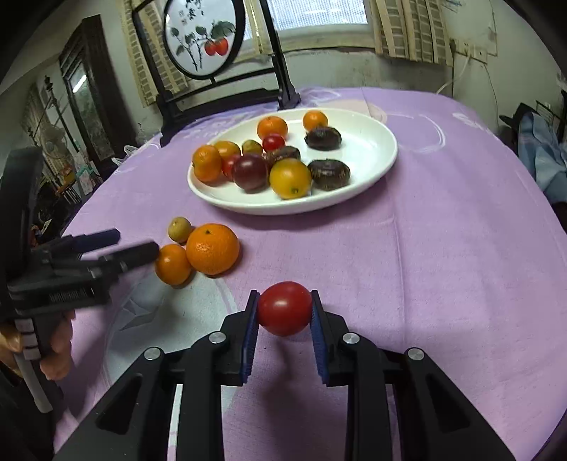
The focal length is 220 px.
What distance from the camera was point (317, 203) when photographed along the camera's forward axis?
0.549 ft

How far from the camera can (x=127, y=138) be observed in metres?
1.18

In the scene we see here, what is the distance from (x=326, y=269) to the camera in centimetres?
16.1

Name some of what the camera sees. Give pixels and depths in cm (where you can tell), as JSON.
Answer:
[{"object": "red tomato", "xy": [284, 307], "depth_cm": 10.4}, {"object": "round painted panel", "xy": [202, 39]}]

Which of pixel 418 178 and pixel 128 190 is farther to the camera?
pixel 128 190

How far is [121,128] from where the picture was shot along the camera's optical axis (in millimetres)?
1101

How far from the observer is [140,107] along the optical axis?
1099 millimetres

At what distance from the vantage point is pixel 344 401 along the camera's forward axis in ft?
0.32

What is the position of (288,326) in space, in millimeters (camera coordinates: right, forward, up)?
(2, 105, -43)

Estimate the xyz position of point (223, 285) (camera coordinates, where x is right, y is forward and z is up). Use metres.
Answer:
(-0.049, 0.170, -0.035)

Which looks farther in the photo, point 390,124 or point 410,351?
point 390,124

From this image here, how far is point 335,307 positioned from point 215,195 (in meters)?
0.17

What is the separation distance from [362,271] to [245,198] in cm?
13.9

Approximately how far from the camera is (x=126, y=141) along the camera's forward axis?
3.855 ft

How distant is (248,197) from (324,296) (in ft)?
0.43

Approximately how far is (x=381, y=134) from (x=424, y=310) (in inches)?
8.50

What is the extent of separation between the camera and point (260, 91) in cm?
40.7

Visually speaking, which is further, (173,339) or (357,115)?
(357,115)
